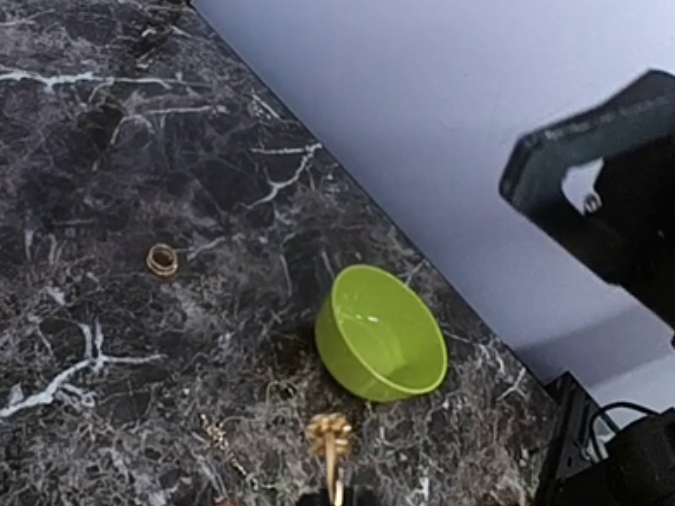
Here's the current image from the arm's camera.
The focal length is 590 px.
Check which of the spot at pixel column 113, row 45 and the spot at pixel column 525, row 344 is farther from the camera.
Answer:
the spot at pixel column 525, row 344
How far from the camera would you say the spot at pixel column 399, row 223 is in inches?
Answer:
about 28.8 inches
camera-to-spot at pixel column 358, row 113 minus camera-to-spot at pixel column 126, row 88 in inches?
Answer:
about 8.3 inches
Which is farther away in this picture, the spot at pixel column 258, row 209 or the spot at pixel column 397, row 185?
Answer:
the spot at pixel column 397, row 185
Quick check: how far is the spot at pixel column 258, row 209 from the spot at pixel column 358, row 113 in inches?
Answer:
about 10.0 inches
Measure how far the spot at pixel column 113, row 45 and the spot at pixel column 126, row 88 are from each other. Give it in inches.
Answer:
about 2.6 inches
